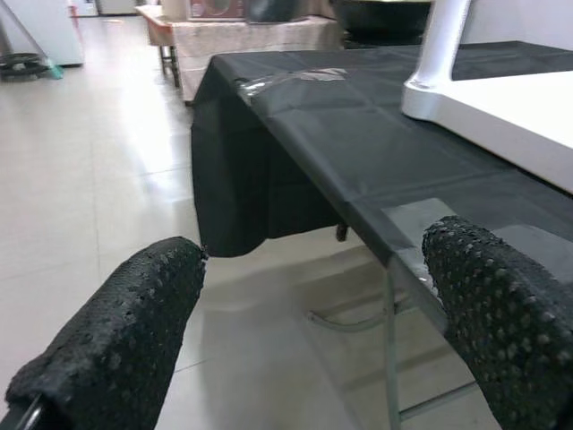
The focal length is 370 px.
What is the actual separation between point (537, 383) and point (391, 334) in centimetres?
70.2

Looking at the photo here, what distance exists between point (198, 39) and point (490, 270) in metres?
1.282

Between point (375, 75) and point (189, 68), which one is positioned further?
point (189, 68)

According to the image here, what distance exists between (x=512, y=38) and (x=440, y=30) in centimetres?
77.7

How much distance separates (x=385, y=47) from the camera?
0.847 meters

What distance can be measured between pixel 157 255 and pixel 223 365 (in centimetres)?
94.6

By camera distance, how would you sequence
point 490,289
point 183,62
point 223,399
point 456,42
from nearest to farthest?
1. point 490,289
2. point 456,42
3. point 223,399
4. point 183,62

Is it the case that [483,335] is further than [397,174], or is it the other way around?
[397,174]

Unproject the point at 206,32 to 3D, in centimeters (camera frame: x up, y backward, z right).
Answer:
(58.2, -116.8, -28.5)

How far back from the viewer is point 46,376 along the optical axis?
5.8 centimetres

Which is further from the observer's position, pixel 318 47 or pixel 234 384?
pixel 318 47

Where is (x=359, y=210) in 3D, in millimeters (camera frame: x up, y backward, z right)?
(2, -309, 55)

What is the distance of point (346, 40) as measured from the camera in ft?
3.685

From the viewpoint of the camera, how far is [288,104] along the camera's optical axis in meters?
0.509

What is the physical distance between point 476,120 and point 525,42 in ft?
2.574

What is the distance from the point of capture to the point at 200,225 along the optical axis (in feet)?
3.298

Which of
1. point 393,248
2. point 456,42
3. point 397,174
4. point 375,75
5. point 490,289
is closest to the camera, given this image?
point 490,289

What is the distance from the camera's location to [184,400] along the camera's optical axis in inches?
33.77

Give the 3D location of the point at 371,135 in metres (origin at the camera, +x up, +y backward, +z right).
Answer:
(0.092, -0.431, 0.091)

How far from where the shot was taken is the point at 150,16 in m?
1.318

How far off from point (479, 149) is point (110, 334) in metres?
0.440

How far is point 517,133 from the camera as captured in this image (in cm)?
37.6

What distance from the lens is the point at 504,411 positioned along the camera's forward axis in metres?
0.069
